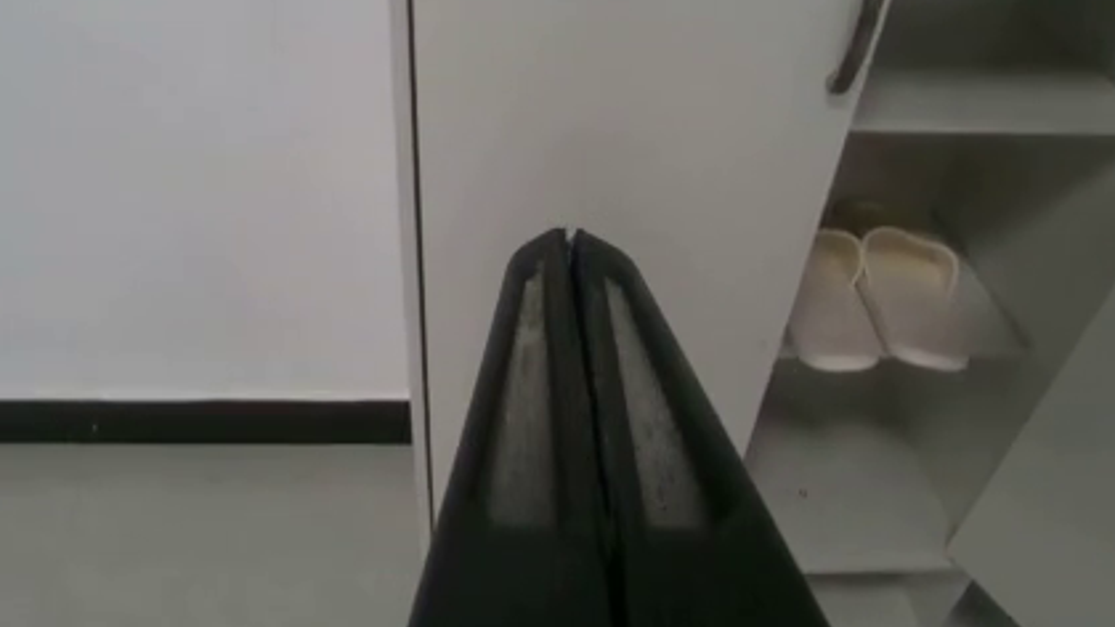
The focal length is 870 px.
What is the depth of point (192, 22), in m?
0.601
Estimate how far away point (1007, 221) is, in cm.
61.3
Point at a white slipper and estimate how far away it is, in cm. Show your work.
Pixel: (911, 269)
Opposite edges: (870, 303), (955, 295)
Apparent size = √((955 − 870)² + (303 − 295)²) = 85 px
Physical size ≈ 6.3 cm
Depth = focal length × physical size / apparent size = 870 × 6.3 / 85 = 64.5 cm
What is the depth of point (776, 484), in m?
0.713
